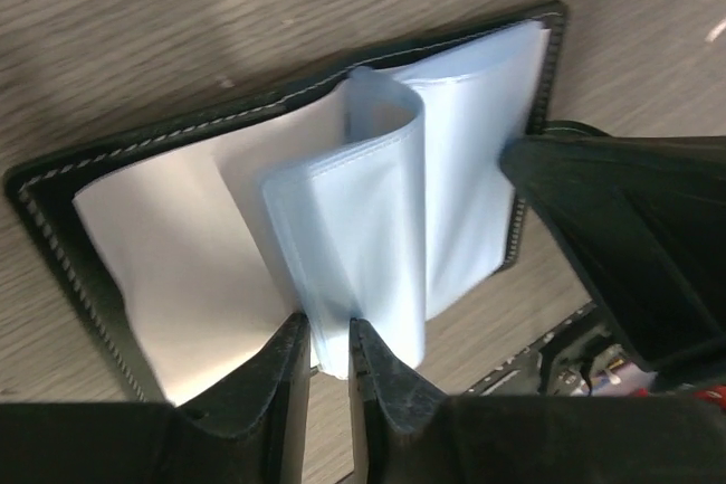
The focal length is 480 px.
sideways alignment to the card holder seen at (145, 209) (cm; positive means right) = -4.2
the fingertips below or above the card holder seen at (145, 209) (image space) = below
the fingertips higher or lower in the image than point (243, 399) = higher
